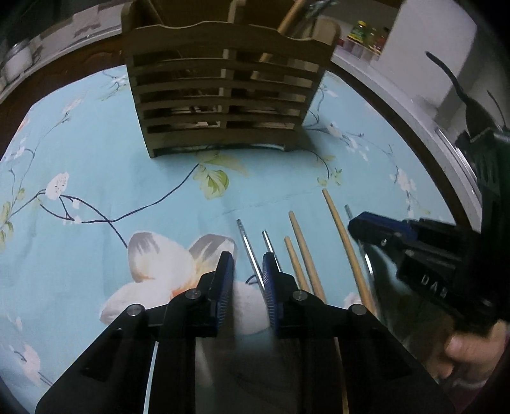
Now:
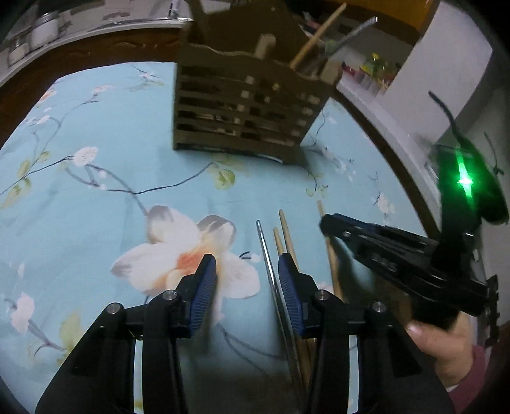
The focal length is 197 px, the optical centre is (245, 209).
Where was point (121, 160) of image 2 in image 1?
[94, 183]
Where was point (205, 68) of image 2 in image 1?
[163, 51]
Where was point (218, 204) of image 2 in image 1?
[211, 218]
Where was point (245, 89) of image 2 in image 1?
[222, 67]
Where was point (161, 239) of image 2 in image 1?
[148, 275]
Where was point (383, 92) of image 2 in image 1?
[377, 58]
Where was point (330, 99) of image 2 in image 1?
[324, 71]
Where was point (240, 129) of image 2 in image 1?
[225, 118]
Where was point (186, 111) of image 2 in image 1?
[153, 109]
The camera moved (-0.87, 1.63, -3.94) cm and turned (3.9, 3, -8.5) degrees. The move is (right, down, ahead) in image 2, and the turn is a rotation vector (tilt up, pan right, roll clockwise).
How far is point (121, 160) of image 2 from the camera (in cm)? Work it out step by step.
Match in image 1: (94, 183)
Lens distortion: too large to triangulate
Depth: about 17.0 cm
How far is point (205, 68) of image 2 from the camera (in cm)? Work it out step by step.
Match in image 1: (163, 51)
Lens distortion: too large to triangulate
Depth: about 12.9 cm
